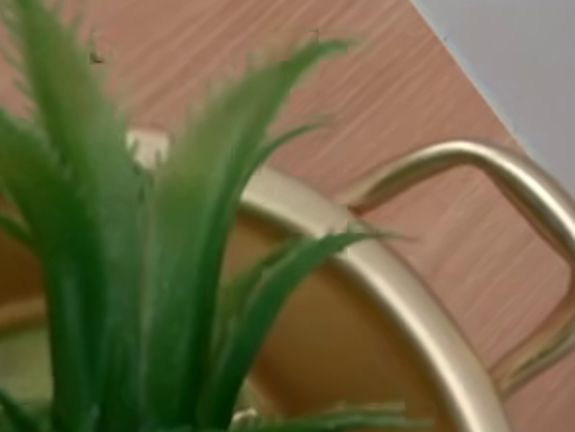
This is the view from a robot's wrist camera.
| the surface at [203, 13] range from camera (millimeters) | 236 |
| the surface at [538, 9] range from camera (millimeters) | 238 |
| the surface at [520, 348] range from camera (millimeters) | 240 |
